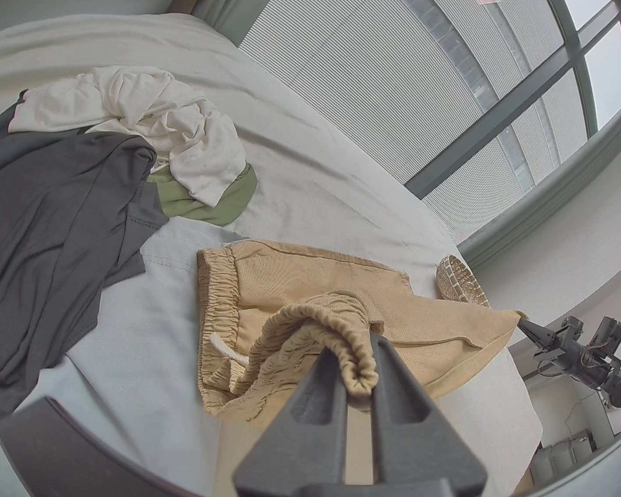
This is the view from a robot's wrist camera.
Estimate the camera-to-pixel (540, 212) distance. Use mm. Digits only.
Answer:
1221
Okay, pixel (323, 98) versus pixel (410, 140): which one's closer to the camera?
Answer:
pixel (323, 98)
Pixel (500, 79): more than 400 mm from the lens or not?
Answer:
Yep
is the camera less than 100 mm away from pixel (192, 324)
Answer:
Nope
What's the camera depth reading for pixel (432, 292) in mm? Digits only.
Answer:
587
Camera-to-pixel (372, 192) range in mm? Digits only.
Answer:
736
